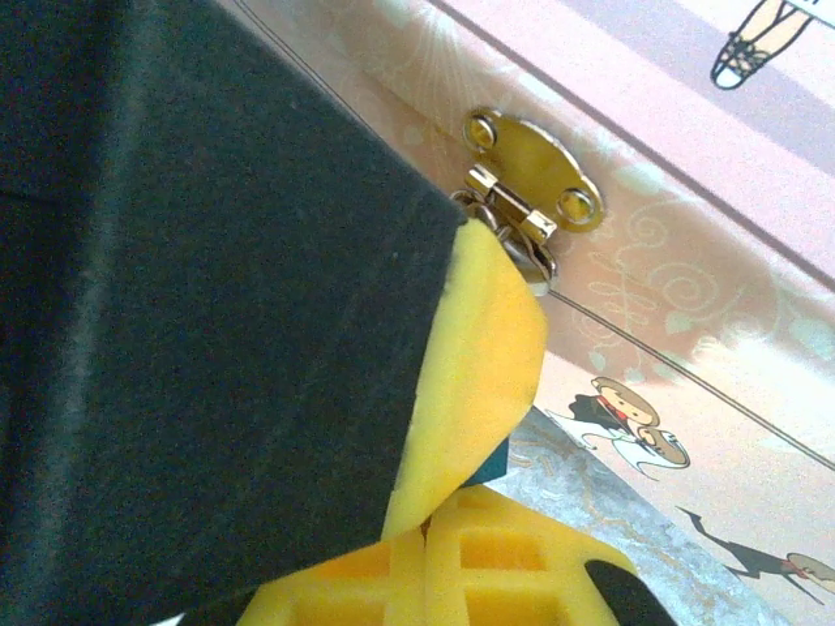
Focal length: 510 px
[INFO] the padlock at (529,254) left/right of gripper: right
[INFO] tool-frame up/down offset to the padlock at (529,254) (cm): up by 4.5
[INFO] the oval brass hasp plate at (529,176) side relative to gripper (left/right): right
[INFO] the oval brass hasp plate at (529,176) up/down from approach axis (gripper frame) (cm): up by 5.8
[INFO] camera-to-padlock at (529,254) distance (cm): 8.4
